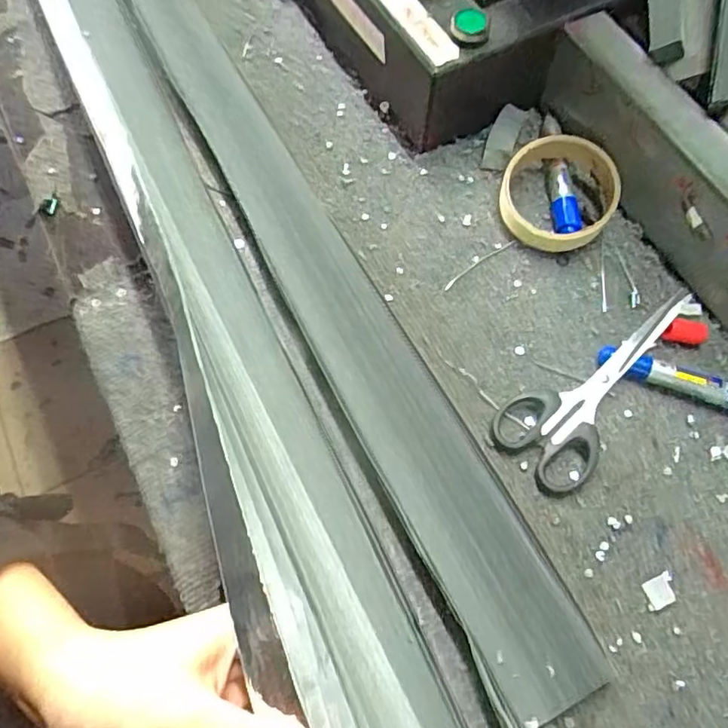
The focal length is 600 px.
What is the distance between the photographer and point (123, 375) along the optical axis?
41.5cm

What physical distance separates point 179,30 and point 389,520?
0.46 meters

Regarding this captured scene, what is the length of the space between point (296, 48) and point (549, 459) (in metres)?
0.42

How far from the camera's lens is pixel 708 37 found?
0.42 metres

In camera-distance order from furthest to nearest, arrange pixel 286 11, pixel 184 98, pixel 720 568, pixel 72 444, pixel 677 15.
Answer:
1. pixel 72 444
2. pixel 286 11
3. pixel 184 98
4. pixel 677 15
5. pixel 720 568

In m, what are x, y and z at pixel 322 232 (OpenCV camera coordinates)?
(-0.031, -0.100, 0.455)

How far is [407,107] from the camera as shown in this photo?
49.1 centimetres

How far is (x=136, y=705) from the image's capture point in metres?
0.23

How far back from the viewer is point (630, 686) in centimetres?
34.5

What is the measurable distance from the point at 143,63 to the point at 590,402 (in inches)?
17.71

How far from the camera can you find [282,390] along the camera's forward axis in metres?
0.39

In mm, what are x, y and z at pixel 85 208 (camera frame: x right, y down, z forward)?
(-220, -123, 473)

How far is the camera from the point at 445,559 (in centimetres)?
34.8

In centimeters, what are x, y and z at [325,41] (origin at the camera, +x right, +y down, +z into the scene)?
(-3.5, -29.4, 54.6)

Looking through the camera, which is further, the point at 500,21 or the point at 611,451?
the point at 500,21

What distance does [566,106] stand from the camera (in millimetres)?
508

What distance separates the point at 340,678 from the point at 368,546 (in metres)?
0.12

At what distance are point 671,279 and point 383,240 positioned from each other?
0.721 ft

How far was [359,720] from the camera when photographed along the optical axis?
0.24 metres

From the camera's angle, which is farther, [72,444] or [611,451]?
[72,444]

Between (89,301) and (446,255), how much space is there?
26.9 centimetres

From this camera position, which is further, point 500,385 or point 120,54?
point 120,54

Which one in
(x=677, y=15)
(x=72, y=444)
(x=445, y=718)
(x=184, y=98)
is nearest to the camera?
(x=445, y=718)
